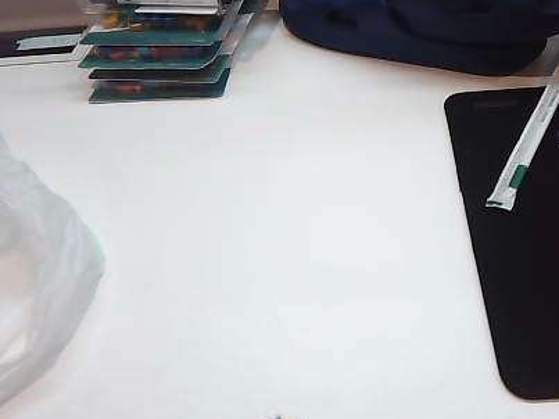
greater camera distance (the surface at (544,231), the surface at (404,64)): The surface at (404,64).
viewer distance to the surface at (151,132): 56.9 cm.
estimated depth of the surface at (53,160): 56.0 cm.
